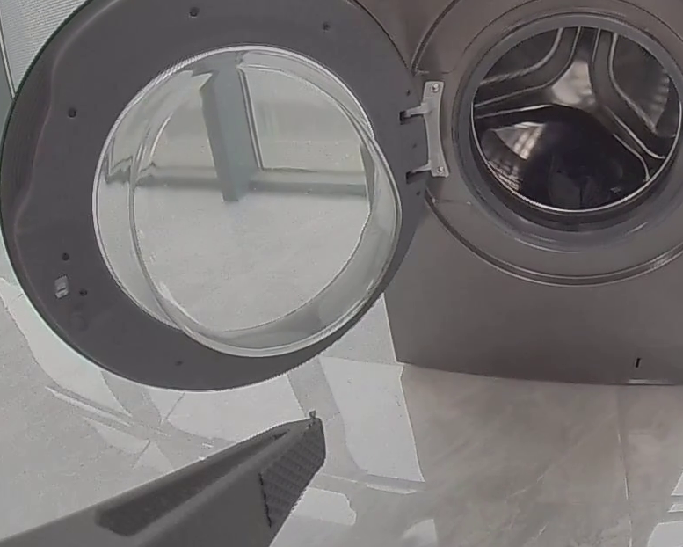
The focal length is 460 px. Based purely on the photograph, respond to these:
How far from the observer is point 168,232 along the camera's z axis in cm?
44.5

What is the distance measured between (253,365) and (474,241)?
1.108 ft

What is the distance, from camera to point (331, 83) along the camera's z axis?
1.502 ft

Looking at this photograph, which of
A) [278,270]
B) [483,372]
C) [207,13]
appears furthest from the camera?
[483,372]

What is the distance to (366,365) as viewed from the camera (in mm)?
905

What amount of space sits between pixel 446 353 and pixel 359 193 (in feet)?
1.358

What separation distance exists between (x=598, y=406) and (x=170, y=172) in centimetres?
71.0

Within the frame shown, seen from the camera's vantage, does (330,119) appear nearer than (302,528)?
Yes

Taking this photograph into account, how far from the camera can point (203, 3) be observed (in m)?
0.365

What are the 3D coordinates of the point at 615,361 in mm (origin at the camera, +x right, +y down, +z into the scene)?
(435, 161, 662)

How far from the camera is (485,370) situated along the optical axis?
787mm

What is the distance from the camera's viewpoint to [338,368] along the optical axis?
0.909 metres

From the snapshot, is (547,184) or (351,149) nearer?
(351,149)

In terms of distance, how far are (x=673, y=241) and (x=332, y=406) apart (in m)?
0.629

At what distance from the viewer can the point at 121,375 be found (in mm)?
483

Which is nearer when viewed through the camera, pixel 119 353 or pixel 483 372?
pixel 119 353

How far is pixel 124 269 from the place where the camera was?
0.438 metres

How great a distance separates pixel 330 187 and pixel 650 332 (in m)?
0.530

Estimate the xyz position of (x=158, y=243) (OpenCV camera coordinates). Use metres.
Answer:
(-0.171, -0.024, 0.444)

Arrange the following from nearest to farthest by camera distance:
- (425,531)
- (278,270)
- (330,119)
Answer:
(330,119) < (278,270) < (425,531)

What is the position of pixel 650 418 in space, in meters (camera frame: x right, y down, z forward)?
(0.484, 0.265, 0.634)

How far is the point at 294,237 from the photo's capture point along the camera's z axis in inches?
19.92

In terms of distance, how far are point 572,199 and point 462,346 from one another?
1.029 ft
